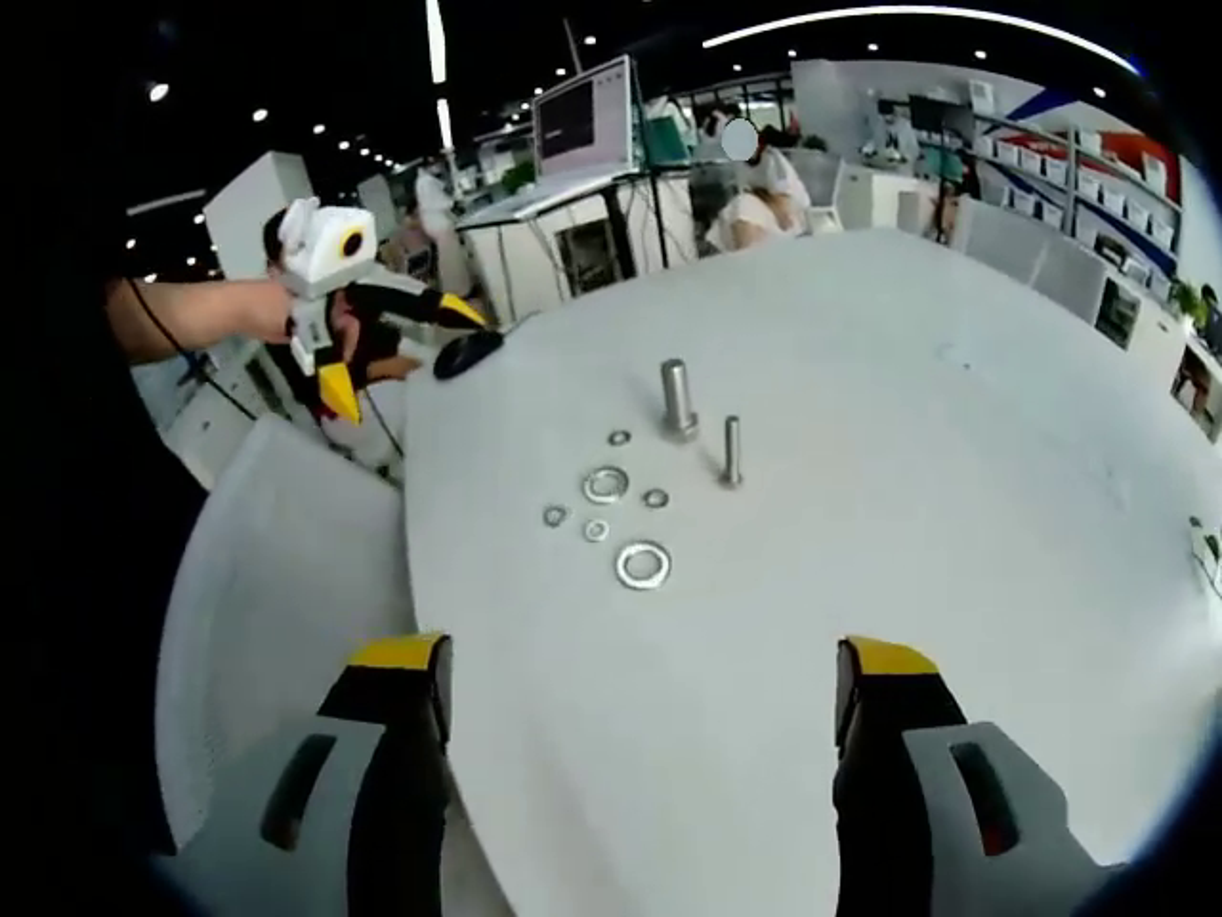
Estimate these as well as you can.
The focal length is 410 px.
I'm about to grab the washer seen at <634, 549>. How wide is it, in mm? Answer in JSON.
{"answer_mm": 36}
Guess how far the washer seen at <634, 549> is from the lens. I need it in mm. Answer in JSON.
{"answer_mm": 266}
